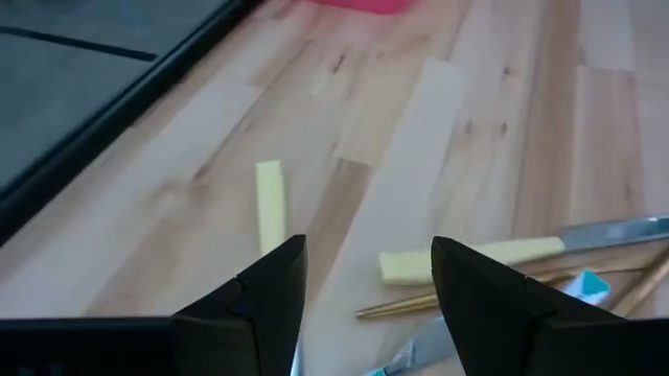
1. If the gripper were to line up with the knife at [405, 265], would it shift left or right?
right
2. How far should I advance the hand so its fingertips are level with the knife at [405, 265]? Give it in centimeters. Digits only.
8.0
